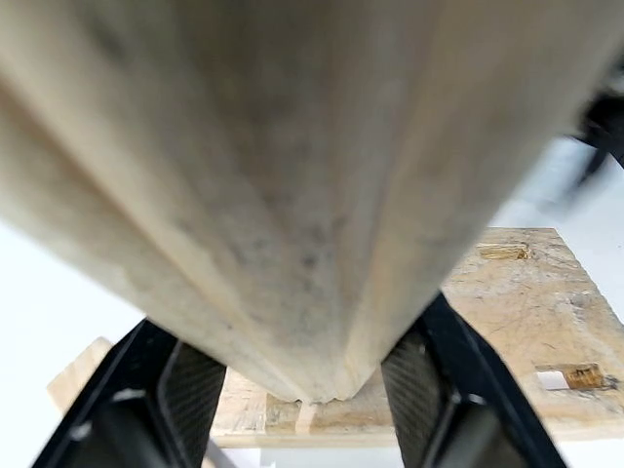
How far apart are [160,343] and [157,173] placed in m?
0.038

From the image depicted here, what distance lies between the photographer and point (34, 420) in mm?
158

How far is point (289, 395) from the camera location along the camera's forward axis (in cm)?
9.4

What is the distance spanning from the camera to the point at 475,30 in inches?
1.65

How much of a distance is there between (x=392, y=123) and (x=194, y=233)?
35 millimetres

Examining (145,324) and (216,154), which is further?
(145,324)

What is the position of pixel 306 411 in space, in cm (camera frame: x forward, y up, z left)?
(10.1, -5.6, 0.2)

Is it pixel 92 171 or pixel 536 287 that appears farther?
pixel 536 287

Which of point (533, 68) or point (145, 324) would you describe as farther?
point (145, 324)

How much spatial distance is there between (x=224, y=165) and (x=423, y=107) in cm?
3.0

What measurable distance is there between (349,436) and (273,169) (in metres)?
0.097

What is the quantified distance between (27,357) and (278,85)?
0.241 meters

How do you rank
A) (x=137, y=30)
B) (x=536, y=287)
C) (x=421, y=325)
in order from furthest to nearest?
(x=536, y=287) > (x=421, y=325) > (x=137, y=30)

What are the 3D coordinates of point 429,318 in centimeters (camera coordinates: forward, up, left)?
(6.4, -1.5, -2.5)

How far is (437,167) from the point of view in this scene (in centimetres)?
4.5

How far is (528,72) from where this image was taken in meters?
0.043

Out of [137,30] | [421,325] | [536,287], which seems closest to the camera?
[137,30]

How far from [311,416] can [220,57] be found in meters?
0.104

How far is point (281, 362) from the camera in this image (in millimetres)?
71

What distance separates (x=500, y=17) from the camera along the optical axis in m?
0.042

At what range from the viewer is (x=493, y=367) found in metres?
0.060

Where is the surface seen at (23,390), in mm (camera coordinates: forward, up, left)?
(168, -82, 168)

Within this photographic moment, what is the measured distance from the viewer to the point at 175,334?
0.064m
